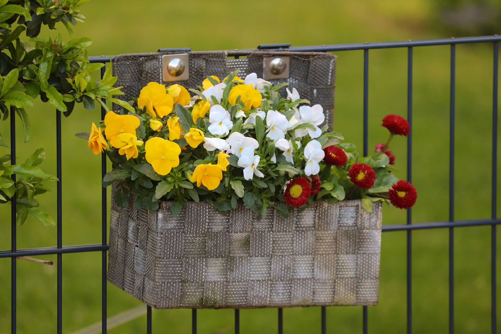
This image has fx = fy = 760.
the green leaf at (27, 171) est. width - 1.4 centimetres.
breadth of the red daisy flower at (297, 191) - 3.6 centimetres.
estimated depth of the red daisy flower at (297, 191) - 87.4 centimetres.
